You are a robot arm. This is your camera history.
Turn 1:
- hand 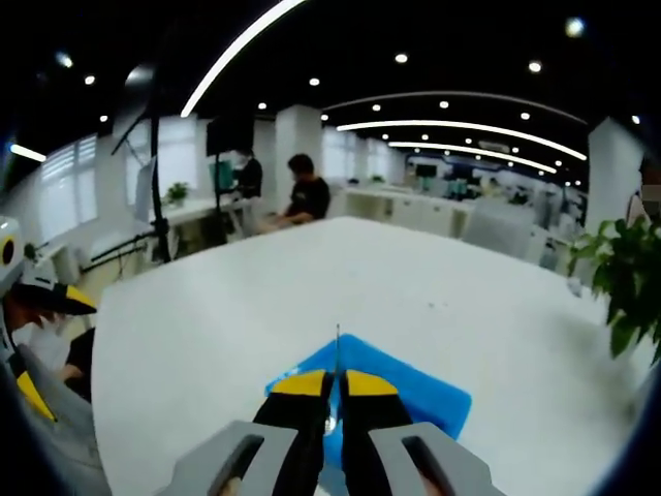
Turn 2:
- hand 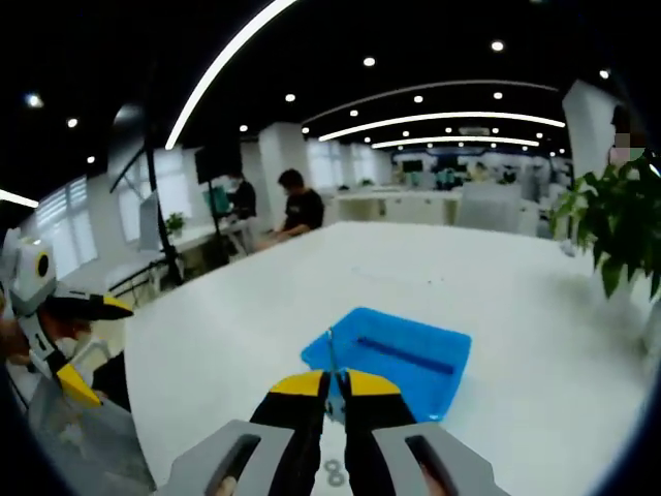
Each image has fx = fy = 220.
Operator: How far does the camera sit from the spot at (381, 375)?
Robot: 24.7 centimeters
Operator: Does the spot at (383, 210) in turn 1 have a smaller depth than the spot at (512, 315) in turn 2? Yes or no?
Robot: no
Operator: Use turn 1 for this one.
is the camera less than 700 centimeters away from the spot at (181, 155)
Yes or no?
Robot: yes
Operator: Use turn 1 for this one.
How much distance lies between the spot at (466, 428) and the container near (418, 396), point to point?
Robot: 8.0 centimeters
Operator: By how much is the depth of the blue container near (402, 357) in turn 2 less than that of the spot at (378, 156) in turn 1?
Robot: 505.7 centimeters
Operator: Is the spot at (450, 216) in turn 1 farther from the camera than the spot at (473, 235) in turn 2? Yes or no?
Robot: yes
